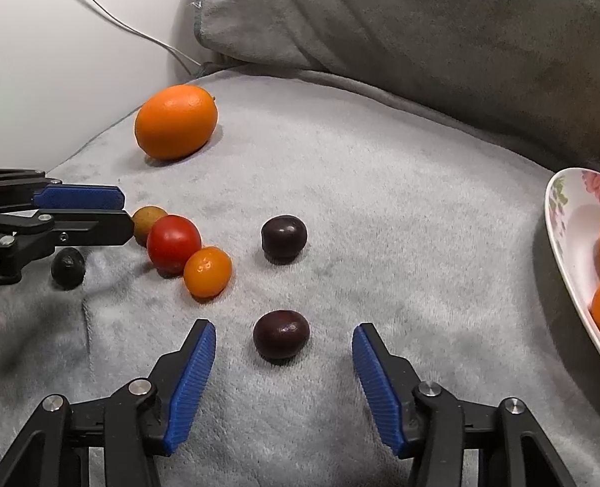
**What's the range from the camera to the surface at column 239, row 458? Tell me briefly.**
It's about 0.097 m away.

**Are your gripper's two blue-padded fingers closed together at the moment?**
No, they're apart.

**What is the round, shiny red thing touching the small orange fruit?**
A cherry tomato, by its look

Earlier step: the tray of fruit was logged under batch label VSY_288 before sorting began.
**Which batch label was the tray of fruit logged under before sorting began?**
VSY_288

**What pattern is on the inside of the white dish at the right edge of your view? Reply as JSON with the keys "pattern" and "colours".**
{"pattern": "floral", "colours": ["pink", "green"]}

